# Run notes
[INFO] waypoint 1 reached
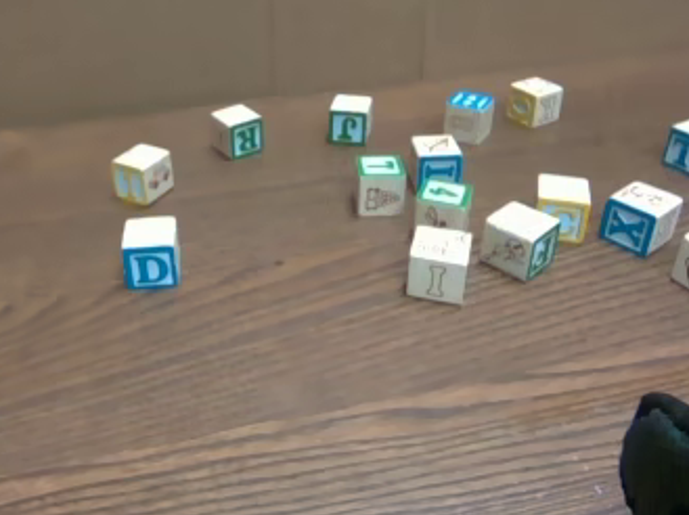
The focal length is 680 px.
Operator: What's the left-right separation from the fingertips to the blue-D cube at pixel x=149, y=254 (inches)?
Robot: left: 2.5 in
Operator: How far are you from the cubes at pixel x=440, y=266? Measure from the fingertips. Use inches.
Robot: 11.2 in
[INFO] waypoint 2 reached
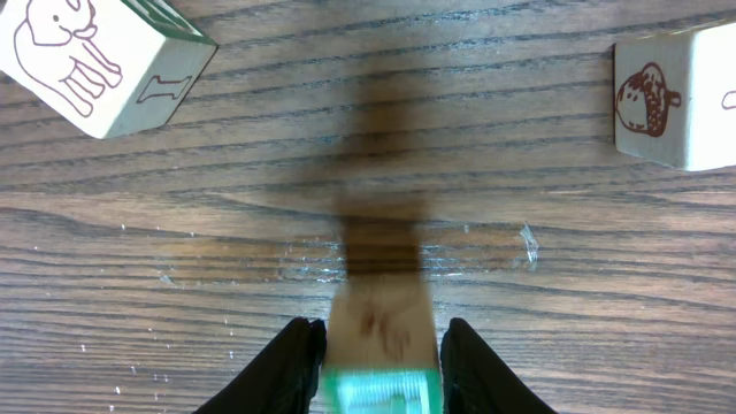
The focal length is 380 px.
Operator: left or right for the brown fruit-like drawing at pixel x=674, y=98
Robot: right
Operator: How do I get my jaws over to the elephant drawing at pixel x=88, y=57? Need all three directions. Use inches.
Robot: left: 2.4 in, up: 2.6 in, forward: 0.6 in
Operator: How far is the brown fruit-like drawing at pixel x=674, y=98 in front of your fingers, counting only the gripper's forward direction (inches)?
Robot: 0.6 in
